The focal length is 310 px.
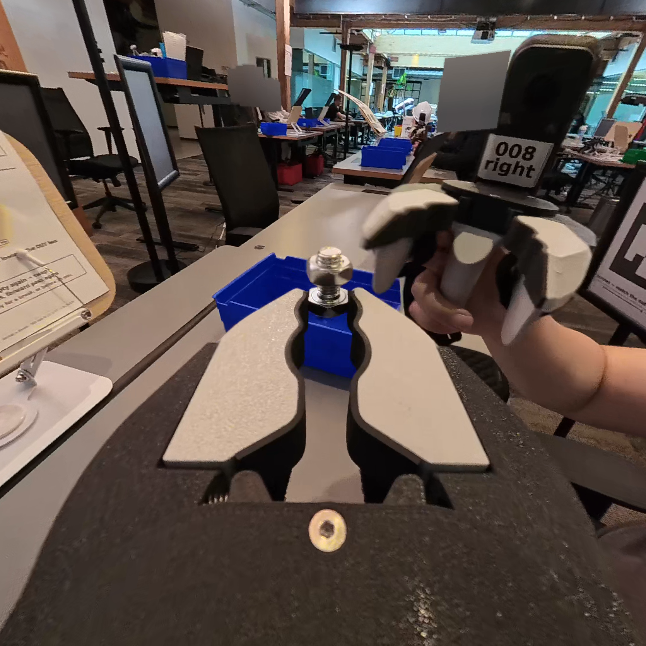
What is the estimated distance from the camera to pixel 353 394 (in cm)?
7.9

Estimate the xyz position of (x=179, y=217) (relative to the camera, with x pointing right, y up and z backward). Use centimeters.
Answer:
(-152.9, 115.1, -334.0)

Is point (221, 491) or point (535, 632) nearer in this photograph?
point (535, 632)

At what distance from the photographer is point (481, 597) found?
0.144 feet

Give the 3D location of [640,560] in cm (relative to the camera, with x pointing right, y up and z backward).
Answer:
(34.5, -25.5, -33.9)

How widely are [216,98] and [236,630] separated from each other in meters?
3.144

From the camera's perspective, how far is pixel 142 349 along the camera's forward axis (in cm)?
56.2

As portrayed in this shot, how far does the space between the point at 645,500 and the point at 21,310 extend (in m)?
0.904

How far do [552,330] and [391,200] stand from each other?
28.8 centimetres

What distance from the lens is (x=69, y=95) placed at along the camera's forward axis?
3.939 metres

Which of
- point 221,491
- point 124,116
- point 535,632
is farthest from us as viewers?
point 124,116

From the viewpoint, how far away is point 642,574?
328mm

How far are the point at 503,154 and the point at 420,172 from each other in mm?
887

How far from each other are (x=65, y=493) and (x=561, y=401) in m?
0.579

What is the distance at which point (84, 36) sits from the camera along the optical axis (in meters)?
1.395

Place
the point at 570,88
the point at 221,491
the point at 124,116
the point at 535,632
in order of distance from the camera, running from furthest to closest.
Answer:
the point at 124,116
the point at 570,88
the point at 221,491
the point at 535,632

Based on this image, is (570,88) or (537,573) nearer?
(537,573)

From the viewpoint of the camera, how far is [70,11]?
148.54 inches

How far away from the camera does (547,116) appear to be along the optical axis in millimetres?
179

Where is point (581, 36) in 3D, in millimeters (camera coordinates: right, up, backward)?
(138, 153, -156)

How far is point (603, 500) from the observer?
534mm

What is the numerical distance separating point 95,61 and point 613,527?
7.643ft
